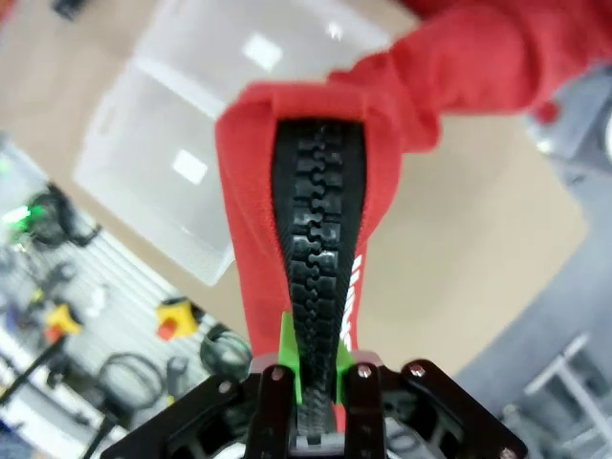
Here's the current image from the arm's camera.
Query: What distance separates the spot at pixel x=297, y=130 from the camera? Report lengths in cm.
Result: 9.3 centimeters
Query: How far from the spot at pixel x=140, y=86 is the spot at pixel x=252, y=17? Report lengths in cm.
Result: 19.9 centimeters
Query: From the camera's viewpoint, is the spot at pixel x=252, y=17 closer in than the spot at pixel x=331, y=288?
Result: nope
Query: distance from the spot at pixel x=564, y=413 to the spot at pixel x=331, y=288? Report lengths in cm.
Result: 281.9 centimeters
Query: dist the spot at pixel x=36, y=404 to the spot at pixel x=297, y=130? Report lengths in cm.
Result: 126.1 centimeters
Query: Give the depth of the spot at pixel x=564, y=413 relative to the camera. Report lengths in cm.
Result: 176.6 centimeters
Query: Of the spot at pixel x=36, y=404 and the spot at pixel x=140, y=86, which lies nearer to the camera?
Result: the spot at pixel x=140, y=86
